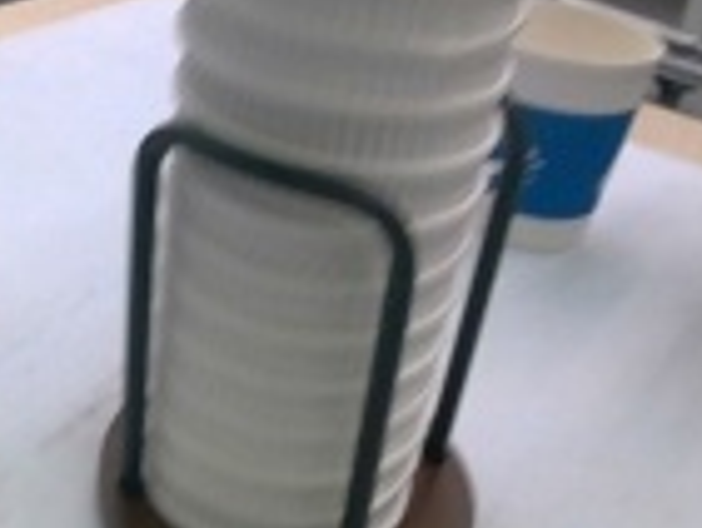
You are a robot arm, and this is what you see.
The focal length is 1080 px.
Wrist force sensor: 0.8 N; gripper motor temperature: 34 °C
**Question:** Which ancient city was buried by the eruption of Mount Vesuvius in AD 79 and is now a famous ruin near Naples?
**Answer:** Pompeii

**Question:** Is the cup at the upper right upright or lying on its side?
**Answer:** Standing upright

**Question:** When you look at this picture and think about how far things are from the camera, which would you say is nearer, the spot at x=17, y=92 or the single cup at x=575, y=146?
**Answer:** the single cup at x=575, y=146

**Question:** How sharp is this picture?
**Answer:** The picture is soft and blurry, with little fine detail.

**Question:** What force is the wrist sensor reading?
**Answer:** 0.8 N

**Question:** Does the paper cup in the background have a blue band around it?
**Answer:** Yes, a blue band wraps around the middle of the white cup.

